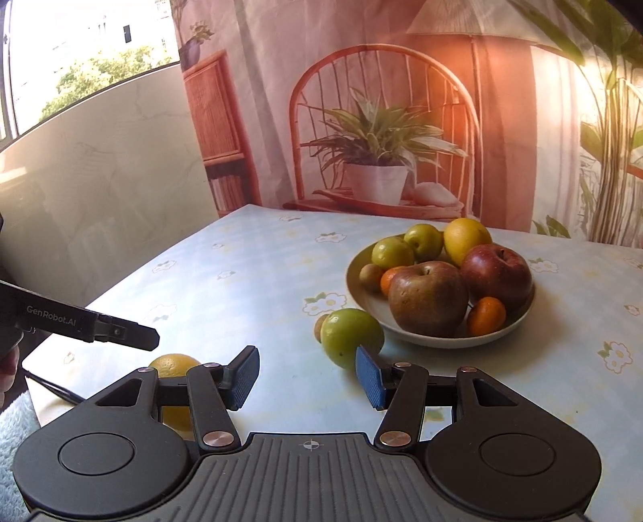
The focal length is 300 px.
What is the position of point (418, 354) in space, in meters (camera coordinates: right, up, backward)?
(0.089, -0.061, -0.227)

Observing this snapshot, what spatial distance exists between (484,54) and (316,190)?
18.70 inches

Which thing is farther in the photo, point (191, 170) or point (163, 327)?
point (191, 170)

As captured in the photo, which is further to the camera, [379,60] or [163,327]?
[379,60]

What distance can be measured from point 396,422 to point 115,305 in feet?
1.46

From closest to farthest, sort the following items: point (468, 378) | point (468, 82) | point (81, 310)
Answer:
point (468, 378) → point (81, 310) → point (468, 82)

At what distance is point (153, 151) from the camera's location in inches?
34.01

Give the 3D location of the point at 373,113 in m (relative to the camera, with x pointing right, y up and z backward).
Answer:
(0.123, 0.315, -0.498)

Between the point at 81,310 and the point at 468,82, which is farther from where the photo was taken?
the point at 468,82

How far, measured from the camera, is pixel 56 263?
33.33 inches

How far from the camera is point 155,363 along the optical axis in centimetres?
19.2

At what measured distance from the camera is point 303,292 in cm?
33.2

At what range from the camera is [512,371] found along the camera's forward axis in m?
0.19

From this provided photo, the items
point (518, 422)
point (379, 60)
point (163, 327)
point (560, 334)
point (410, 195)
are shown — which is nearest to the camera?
point (518, 422)

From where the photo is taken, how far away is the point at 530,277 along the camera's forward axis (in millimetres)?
206

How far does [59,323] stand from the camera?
5.02 inches

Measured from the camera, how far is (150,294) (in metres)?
0.39

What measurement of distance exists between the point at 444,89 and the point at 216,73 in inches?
20.98

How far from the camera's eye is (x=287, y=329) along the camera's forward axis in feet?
0.93

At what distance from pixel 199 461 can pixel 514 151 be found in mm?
583

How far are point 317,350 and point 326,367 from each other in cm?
2.2

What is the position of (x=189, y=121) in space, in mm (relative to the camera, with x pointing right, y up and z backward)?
(-407, 542, -869)

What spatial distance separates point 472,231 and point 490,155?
0.27 metres
